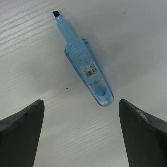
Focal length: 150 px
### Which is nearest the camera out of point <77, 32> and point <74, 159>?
point <77, 32>

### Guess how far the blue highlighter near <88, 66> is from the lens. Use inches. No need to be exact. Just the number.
6

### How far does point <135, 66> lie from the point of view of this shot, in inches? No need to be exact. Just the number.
7

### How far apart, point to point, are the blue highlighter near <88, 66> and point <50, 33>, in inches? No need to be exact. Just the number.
2

